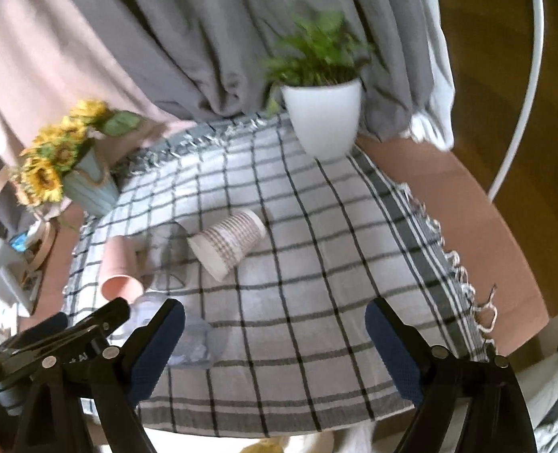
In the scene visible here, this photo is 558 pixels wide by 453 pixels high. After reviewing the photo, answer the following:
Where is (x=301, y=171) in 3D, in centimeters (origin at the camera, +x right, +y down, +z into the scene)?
(4.2, -10.2, 45.1)

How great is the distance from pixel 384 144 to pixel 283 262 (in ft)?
1.105

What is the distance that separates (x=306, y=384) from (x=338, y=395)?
39mm

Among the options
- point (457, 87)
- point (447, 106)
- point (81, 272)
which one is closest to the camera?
point (457, 87)

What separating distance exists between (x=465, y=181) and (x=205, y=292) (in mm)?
500

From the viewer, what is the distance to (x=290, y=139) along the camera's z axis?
0.523 metres

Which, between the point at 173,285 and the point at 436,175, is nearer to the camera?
the point at 173,285

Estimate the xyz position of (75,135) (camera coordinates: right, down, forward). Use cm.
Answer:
(-40.2, -18.6, 34.3)

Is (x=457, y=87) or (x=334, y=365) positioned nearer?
(x=334, y=365)

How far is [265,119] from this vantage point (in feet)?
1.846

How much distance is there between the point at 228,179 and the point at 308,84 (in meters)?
0.237

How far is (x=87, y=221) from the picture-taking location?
0.518 meters

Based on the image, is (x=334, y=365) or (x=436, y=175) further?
(x=436, y=175)

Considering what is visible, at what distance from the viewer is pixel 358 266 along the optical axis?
0.315 metres

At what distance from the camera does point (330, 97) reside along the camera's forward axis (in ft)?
1.128

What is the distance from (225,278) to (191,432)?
226 mm

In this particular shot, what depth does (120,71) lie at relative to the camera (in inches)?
17.07

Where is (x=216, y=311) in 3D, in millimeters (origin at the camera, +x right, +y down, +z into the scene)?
(-84, 115, 313)

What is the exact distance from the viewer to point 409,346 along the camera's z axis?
0.233 feet

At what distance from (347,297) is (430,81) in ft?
1.393

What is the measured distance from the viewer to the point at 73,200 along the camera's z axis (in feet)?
1.404

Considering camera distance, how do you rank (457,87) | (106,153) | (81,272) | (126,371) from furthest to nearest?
(106,153), (81,272), (457,87), (126,371)

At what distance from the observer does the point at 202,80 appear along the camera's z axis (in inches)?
18.81
